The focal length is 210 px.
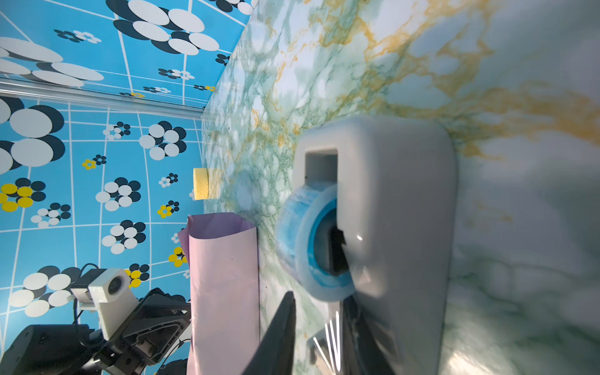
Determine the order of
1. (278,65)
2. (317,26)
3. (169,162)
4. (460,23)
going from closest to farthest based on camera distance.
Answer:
(460,23) → (317,26) → (278,65) → (169,162)

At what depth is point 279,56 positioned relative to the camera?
223 millimetres

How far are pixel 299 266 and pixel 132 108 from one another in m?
0.96

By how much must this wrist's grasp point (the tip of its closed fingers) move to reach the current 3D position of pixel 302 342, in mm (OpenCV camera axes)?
(-13, 92, 105)

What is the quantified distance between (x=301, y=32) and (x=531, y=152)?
0.607ft

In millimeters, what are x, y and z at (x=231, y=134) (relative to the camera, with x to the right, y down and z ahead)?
(-166, -87, 405)

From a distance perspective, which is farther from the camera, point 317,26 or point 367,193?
point 317,26

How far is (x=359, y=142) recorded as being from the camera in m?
0.07

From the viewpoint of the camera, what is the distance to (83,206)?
68.0 cm

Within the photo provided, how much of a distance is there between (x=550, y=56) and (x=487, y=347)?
0.10m

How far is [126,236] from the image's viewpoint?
2.426 ft

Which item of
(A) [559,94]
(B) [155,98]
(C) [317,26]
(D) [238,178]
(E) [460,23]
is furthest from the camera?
(B) [155,98]

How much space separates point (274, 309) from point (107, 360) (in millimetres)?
236

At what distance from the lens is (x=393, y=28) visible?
110 mm

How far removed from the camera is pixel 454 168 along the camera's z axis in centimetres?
8.6

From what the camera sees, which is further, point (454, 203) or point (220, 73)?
point (220, 73)

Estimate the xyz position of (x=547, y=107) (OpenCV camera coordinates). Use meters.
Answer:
(0.073, -0.022, 0.066)

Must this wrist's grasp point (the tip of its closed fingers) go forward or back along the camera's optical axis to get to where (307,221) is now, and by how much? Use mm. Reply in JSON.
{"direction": "back", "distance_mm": 19}

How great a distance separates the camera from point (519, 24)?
7.0cm

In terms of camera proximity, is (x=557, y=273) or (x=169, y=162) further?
(x=169, y=162)

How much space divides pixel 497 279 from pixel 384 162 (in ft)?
0.20

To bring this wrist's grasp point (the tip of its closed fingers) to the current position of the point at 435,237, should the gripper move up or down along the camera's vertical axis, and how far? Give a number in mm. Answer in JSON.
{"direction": "up", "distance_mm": 30}

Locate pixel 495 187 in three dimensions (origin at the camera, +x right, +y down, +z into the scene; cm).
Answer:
(6.6, 0.2, 7.7)

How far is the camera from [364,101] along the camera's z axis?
0.13 metres

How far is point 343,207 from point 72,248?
1.01 meters

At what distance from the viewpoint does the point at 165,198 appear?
0.80 meters

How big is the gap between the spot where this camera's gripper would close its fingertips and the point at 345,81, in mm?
125
